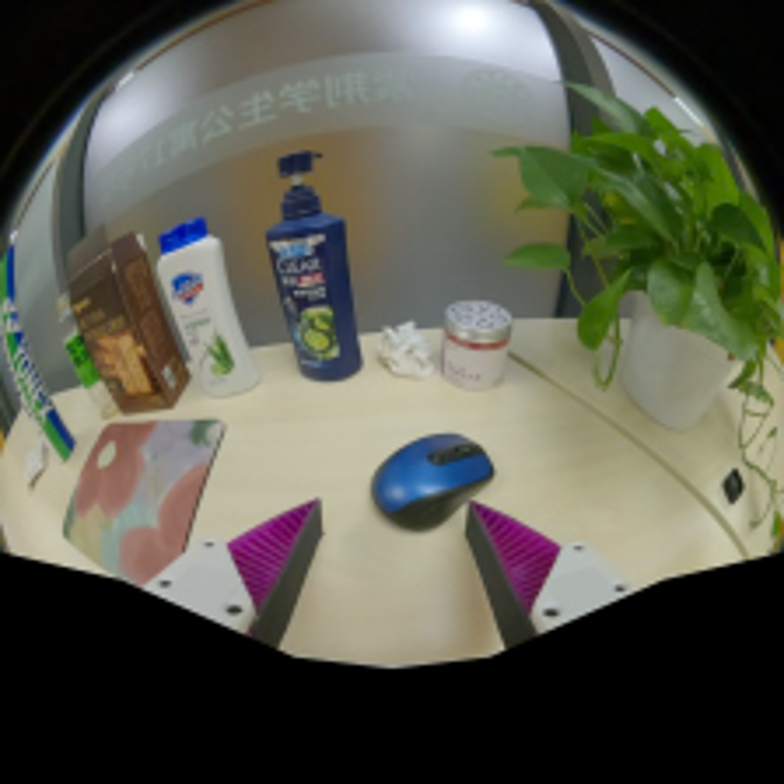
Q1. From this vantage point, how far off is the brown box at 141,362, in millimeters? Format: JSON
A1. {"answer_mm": 263}

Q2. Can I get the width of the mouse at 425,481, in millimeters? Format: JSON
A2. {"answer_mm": 53}

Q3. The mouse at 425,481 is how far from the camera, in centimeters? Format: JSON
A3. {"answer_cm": 19.1}

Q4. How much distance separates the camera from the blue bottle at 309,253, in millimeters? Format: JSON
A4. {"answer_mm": 237}

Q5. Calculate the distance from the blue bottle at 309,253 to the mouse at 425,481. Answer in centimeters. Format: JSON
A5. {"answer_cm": 20.3}

